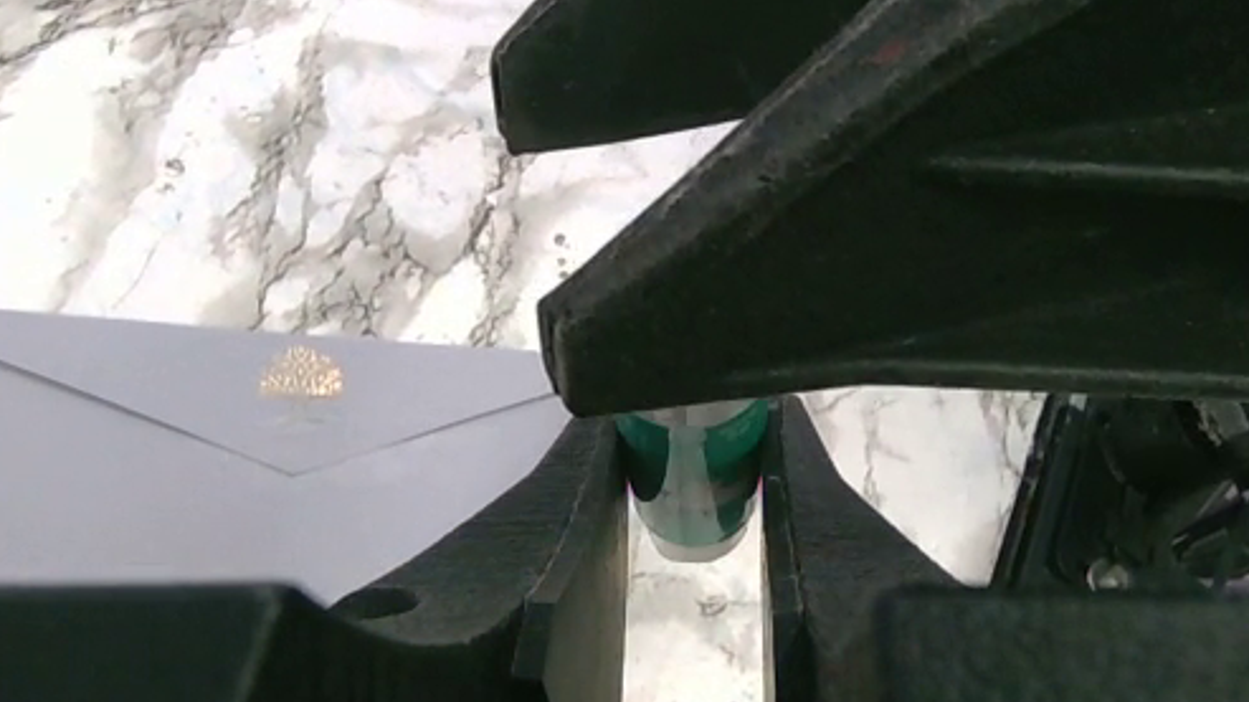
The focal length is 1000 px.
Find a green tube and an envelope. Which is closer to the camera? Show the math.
Green tube: at (667, 454), depth ≈ 11.6 cm
Envelope: at (115, 449), depth ≈ 35.4 cm
Comparison: 11.6 < 35.4
Closer to the camera: green tube
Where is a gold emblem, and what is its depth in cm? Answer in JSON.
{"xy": [300, 373], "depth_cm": 39.5}
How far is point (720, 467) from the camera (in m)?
0.11
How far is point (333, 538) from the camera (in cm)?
37.3
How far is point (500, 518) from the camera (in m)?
0.10
